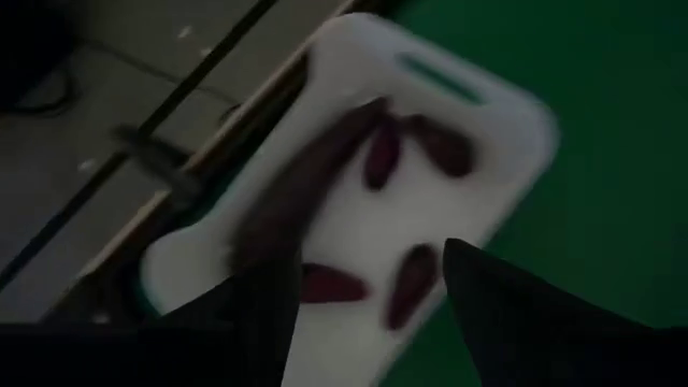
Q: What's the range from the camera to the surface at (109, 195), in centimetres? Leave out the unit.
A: 136.2
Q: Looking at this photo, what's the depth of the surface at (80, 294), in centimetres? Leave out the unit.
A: 27.4
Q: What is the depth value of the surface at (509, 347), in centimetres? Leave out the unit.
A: 7.2
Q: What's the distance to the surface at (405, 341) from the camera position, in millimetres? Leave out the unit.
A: 230
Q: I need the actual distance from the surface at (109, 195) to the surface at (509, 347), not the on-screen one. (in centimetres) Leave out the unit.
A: 161.4
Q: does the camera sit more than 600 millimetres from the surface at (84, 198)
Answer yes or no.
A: Yes.
